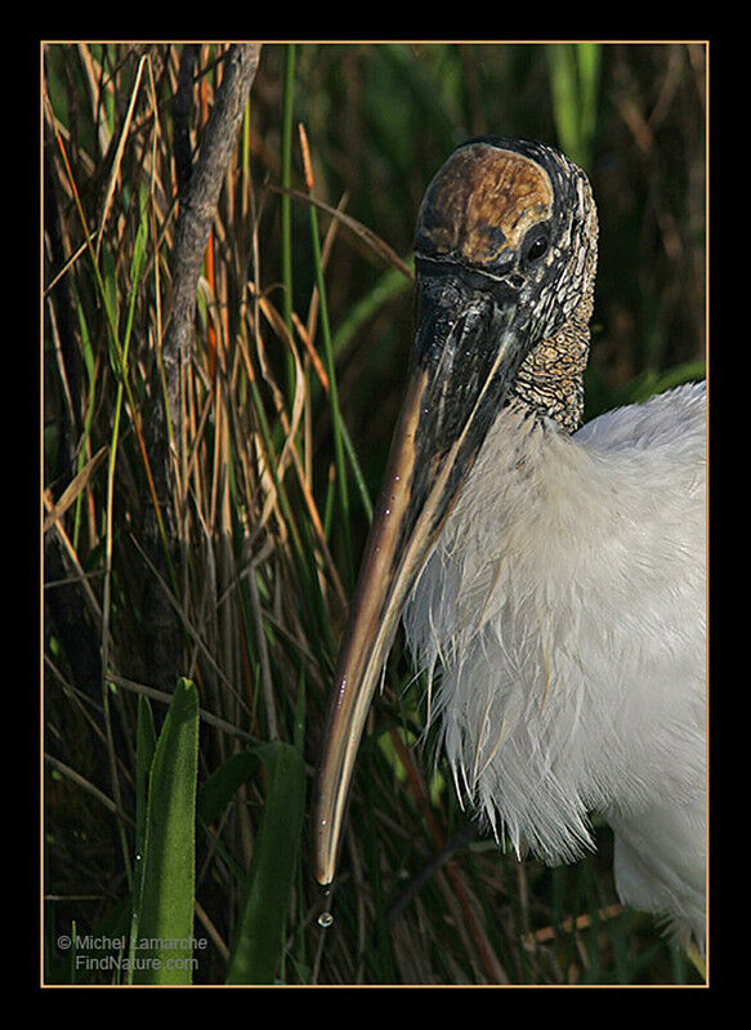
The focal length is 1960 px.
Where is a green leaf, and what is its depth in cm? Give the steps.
Pixel: (169, 847)
Endpoints: (159, 984), (182, 680)
Apparent size = √((182 - 159)² + (984 - 680)²) = 305 px
True size ≈ 11.0 cm
Distance = focal length × true size / apparent size = 1960 × 11.0 / 305 = 70.7 cm
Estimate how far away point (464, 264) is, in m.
0.674
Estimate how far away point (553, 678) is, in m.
0.740
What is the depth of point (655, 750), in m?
0.754
